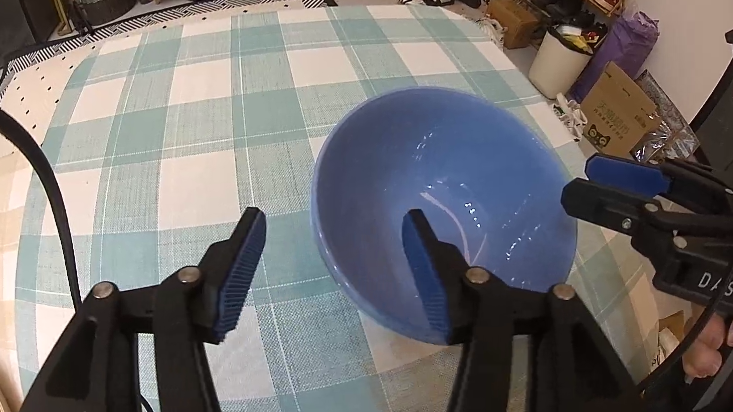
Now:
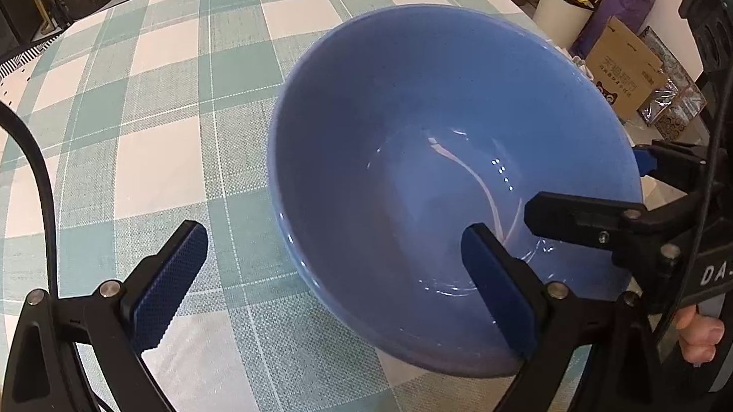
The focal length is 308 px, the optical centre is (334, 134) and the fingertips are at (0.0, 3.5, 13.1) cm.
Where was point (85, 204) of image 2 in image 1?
[130, 214]
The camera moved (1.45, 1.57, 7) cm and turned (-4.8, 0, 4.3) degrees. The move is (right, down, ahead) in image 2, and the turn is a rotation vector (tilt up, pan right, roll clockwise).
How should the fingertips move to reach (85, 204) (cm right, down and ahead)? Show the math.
In image 1: (130, 214)
Lens distortion: too large to triangulate
Estimated depth ~ 21.4 cm
Right of the camera ~ -23.4 cm
Down from the camera ~ 6.6 cm
Offset = (right, down, depth) - fingertips = (-23.4, 6.6, 21.4) - (0.0, 3.5, 13.1) = (-23.4, 3.1, 8.3) cm
Between the fingers? no
